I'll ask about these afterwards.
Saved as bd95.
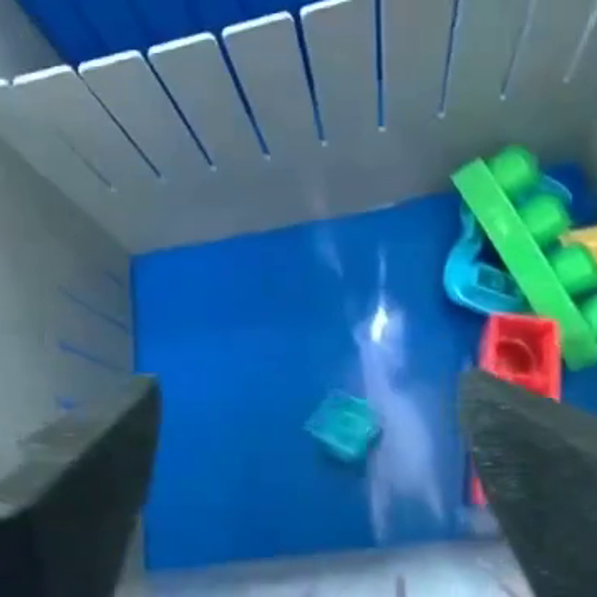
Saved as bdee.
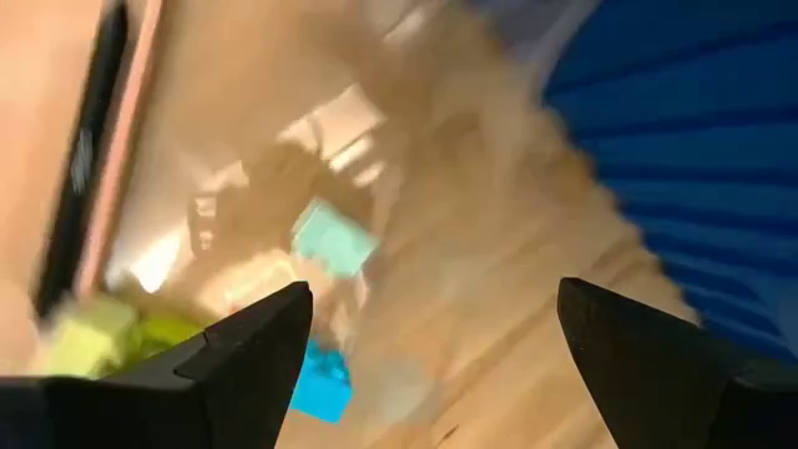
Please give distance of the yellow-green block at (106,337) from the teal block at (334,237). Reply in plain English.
Straight-line distance, the yellow-green block at (106,337) to the teal block at (334,237): 11.4 centimeters.
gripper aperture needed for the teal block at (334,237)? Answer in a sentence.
Edge to edge, the teal block at (334,237) spans 2.9 centimeters.
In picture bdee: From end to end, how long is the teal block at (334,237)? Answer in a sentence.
The longest visible dimension of the teal block at (334,237) is 4.2 centimeters.
